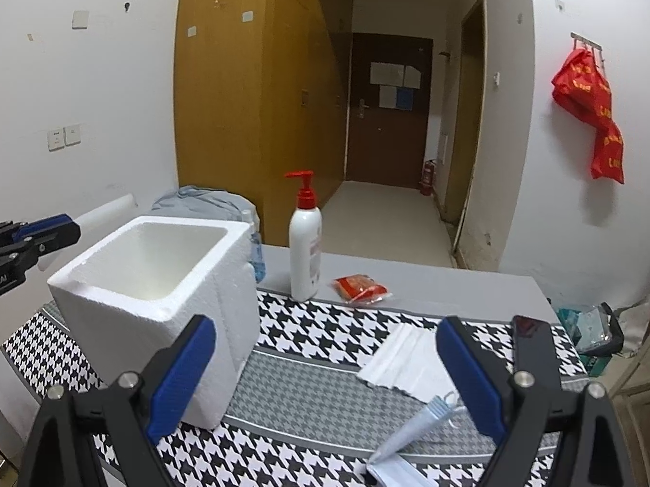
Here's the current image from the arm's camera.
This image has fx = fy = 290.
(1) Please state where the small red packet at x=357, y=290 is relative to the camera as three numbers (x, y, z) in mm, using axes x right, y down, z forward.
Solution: (51, 83, 450)
